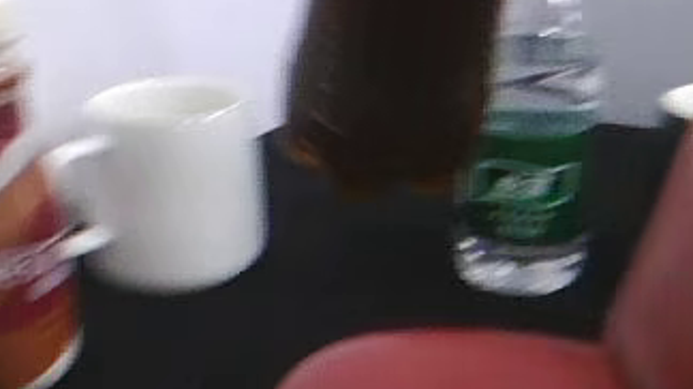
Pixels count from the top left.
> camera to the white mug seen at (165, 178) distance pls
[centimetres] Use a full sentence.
The white mug seen at (165, 178) is at a depth of 50.3 centimetres.
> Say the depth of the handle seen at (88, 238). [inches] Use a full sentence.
Measured from the camera, the handle seen at (88, 238) is 20.3 inches away.
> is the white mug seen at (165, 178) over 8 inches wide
Nope.
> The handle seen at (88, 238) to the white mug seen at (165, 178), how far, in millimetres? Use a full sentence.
From the handle seen at (88, 238) to the white mug seen at (165, 178) it is 50 millimetres.
